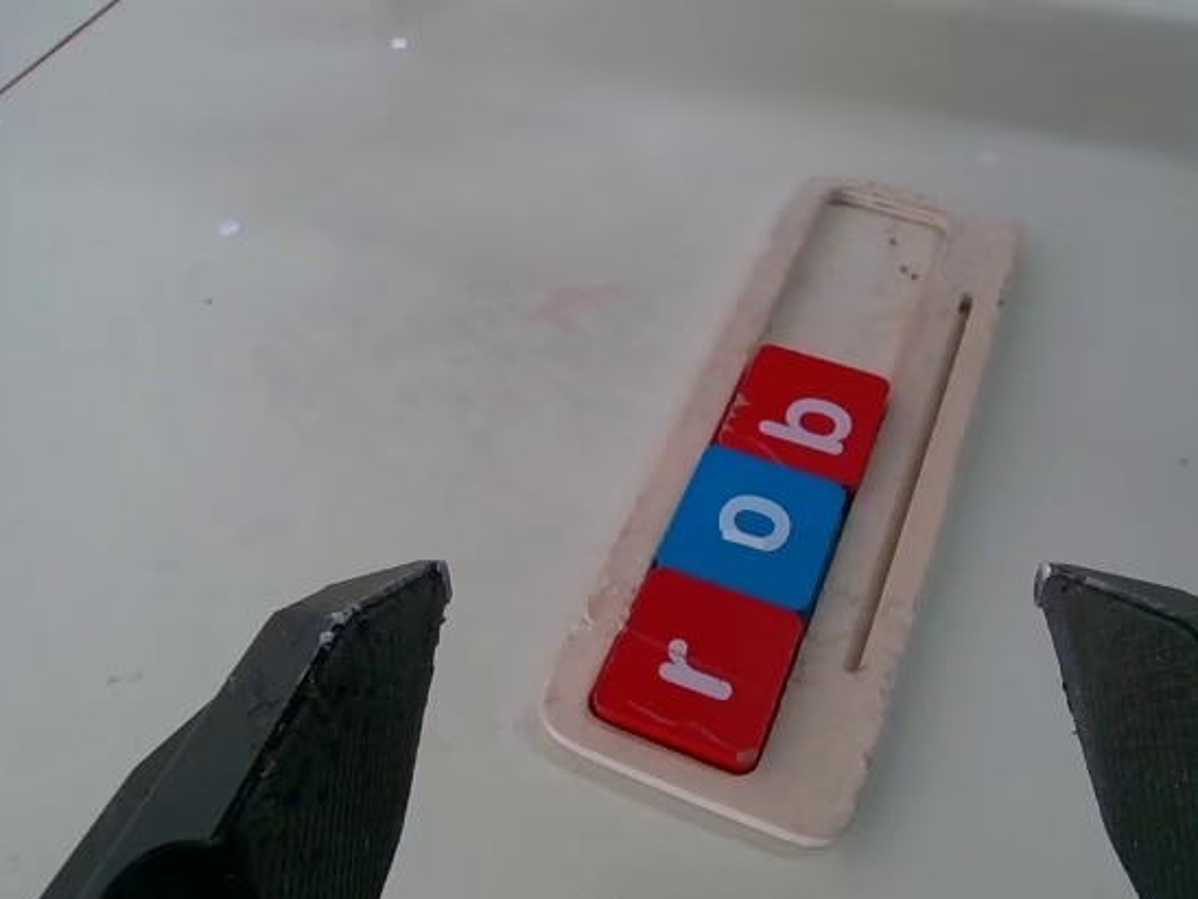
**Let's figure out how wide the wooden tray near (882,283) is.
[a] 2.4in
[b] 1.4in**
[a] 2.4in

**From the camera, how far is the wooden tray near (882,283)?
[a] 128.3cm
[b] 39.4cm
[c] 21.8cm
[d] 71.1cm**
[c] 21.8cm

